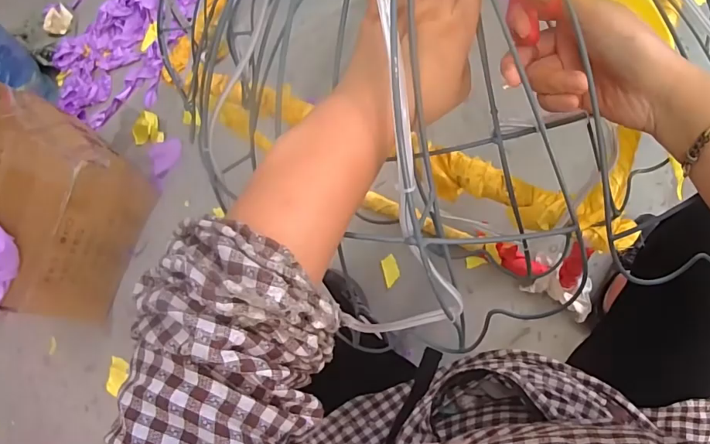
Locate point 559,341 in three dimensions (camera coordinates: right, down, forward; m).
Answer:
(0.409, 0.244, 0.881)

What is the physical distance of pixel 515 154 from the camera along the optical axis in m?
0.98

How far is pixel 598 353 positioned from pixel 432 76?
143.7cm

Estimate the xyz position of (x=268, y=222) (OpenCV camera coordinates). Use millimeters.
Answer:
(-50, 0, 271)

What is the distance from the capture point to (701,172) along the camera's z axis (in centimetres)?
23.1

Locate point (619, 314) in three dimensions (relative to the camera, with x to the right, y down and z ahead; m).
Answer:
(0.862, 0.305, 1.376)

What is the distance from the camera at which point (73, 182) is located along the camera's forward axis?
3.374 feet

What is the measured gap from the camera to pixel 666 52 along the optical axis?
22.1cm

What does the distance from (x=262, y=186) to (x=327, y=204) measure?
4.1 cm

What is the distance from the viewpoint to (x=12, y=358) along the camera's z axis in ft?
4.05

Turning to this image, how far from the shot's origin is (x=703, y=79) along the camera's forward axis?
21.5 cm

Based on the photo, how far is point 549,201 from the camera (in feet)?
1.51

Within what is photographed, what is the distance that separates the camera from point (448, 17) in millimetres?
292

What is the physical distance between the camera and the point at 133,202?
126.1cm
